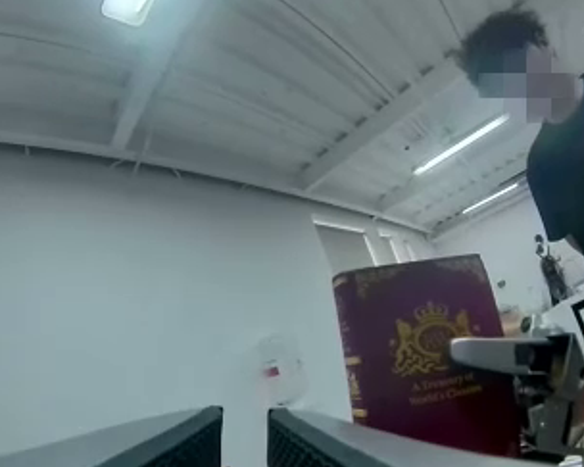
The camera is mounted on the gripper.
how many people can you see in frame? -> just one
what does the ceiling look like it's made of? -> It looks like corrugated metal sheeting painted white.
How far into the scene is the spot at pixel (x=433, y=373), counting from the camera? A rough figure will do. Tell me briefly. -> The depth of the spot at pixel (x=433, y=373) is 0.2 m.
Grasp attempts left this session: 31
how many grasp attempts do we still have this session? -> There are 31 grasp attempts left this session.
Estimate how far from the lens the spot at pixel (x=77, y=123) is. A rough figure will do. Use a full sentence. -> From the viewpoint of this photo, the spot at pixel (x=77, y=123) is 1.5 m away.
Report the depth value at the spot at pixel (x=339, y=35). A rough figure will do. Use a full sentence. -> Relative to the camera, the spot at pixel (x=339, y=35) sits at a depth of 1.7 m.
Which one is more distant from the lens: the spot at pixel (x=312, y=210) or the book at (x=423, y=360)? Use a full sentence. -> Of the spot at pixel (x=312, y=210) and the book at (x=423, y=360), the more remote from the camera is the spot at pixel (x=312, y=210).
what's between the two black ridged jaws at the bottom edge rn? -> nothing, they're empty
